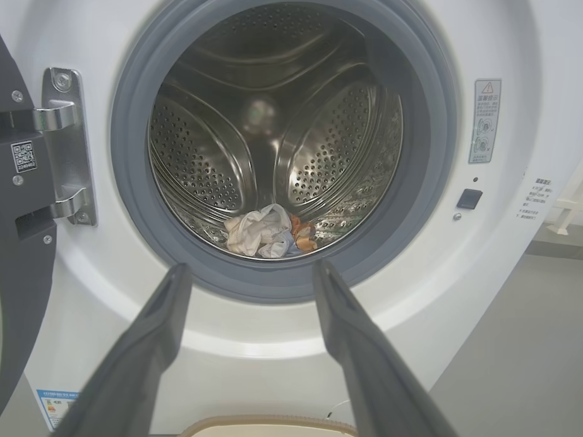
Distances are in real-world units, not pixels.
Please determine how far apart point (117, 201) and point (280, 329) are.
25.7cm

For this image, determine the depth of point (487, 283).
40.1cm

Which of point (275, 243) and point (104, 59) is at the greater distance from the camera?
Point (275, 243)

